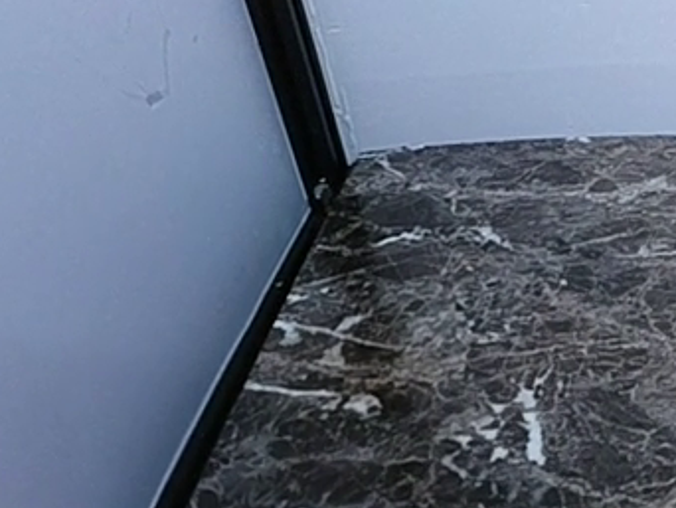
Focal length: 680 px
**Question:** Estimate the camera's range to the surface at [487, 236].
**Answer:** Estimated at 358 mm.

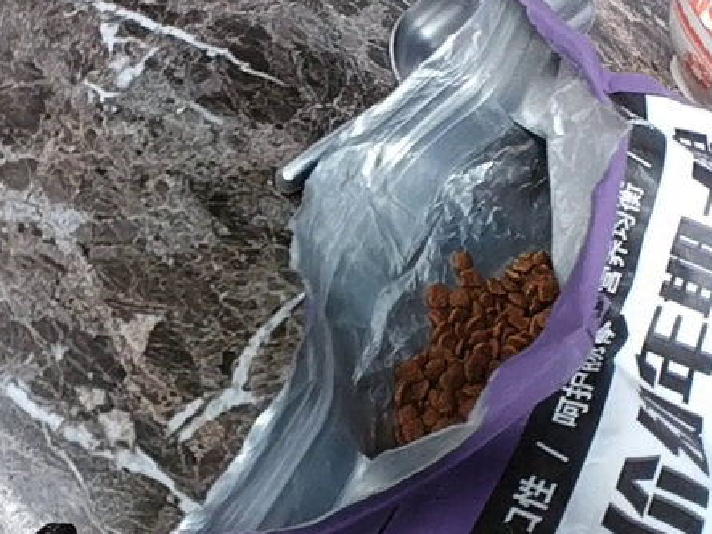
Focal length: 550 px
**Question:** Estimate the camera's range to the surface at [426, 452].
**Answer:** Estimated at 92 mm.

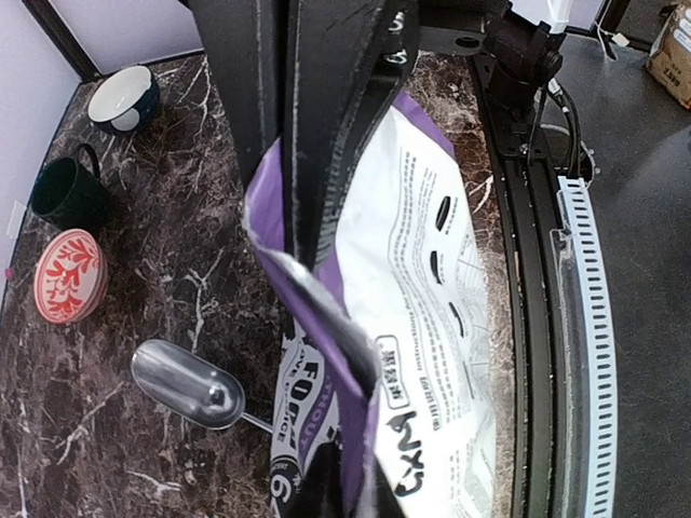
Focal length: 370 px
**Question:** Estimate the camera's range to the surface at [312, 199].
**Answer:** Estimated at 79 mm.

